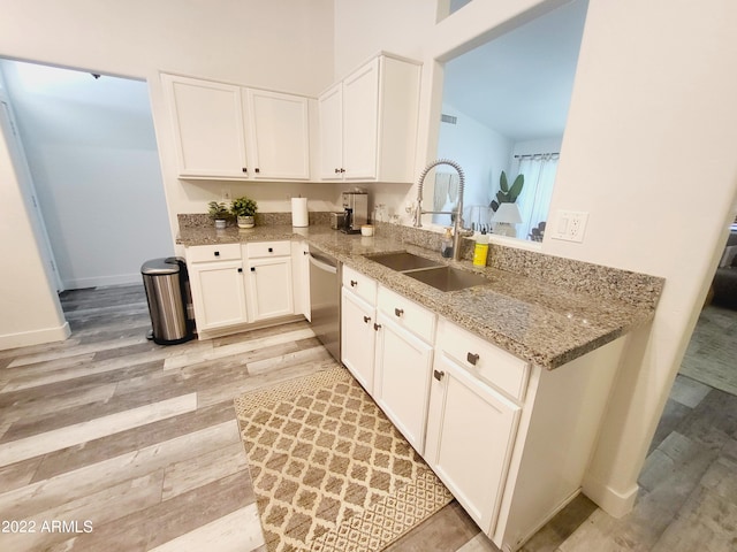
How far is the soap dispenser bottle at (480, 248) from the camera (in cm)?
164.7
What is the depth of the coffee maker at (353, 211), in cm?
263.3
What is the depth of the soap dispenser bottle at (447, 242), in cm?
182.1
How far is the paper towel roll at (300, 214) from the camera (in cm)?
292.6
